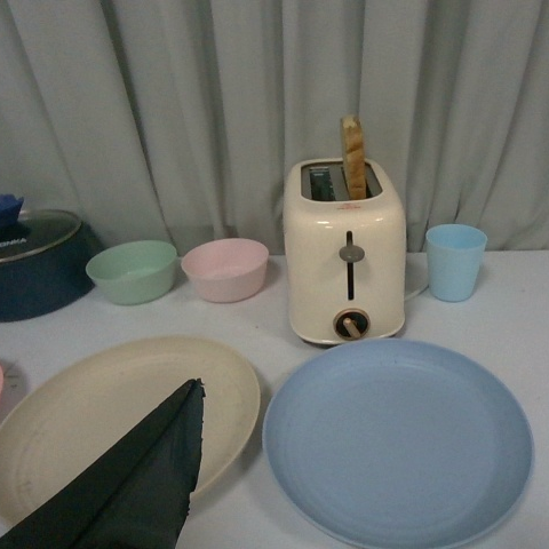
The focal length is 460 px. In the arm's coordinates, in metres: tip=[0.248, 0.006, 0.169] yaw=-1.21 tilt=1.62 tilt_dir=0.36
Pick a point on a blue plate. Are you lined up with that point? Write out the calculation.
Blue plate: at (398, 440)
Spot straight below the gripper: below the picture
Gap right in the picture ≈ 0.041 m
Gap up in the picture ≈ 0.213 m
Picture right, in the arm's axes = (cos(yaw), sin(yaw)) = (cos(-1.21), sin(-1.21)) = (0.353, -0.936)
Picture up, in the arm's axes = (-sin(yaw), cos(yaw)) = (0.936, 0.353)
Move = gap right × picture right + gap up × picture up = 0.041 × (0.353, -0.936) + 0.213 × (0.936, 0.353) = (0.214, 0.037) m
New position = tip + move = (0.248, 0.006) + (0.214, 0.037) = (0.462, 0.043) m
Length of the move = √(0.214² + 0.037²) = 0.217 m
Lined up (within 0.02 m)? 0.217 ≥ 0.02, so no
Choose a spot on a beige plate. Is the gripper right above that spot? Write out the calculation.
Beige plate: at (93, 412)
Spot straight below the gripper: below the picture
Gap right in the picture ≈ -0.250 m
Gap up in the picture ≈ 0.249 m
Picture right, in the arm's axes = (cos(yaw), sin(yaw)) = (cos(-1.21), sin(-1.21)) = (0.353, -0.936)
Picture up, in the arm's axes = (-sin(yaw), cos(yaw)) = (0.936, 0.353)
Move = gap right × picture right + gap up × picture up = -0.250 × (0.353, -0.936) + 0.249 × (0.936, 0.353) = (0.145, 0.322) m
New position = tip + move = (0.248, 0.006) + (0.145, 0.322) = (0.393, 0.328) m
Length of the move = √(0.145² + 0.322²) = 0.353 m
Lined up (within 0.02 m)? 0.353 ≥ 0.02, so no
